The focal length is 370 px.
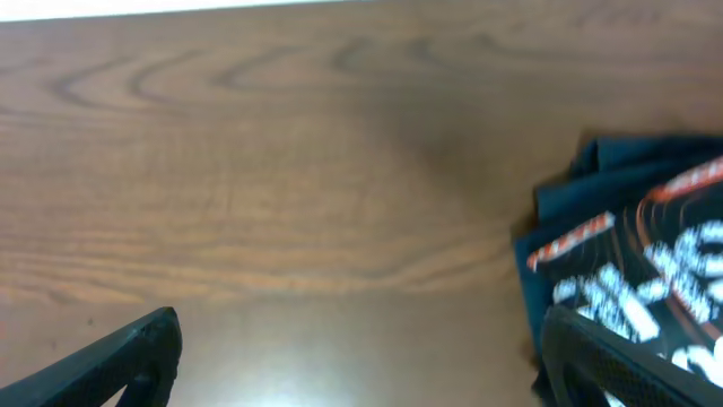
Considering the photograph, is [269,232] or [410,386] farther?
[269,232]

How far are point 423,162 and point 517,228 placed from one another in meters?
0.116

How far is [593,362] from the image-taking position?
73 mm

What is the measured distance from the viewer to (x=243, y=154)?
401 mm

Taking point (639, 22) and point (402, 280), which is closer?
point (402, 280)

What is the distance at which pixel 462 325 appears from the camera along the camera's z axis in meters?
0.342

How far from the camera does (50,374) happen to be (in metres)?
0.062

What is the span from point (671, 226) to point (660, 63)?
256 millimetres

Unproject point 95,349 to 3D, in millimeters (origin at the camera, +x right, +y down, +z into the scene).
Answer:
(-51, 29, 71)

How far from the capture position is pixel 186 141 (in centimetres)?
40.8

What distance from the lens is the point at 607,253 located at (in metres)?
0.272

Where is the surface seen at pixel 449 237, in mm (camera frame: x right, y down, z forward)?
(90, 36, 365)

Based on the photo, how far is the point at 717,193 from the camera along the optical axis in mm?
259

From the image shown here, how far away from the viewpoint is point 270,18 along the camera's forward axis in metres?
0.450

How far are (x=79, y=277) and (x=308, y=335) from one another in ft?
0.802

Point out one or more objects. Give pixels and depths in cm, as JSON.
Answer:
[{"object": "jersey", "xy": [633, 260], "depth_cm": 25.9}]

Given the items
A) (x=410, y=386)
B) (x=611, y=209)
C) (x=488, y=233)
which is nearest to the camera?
(x=611, y=209)

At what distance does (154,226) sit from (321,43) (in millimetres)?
279
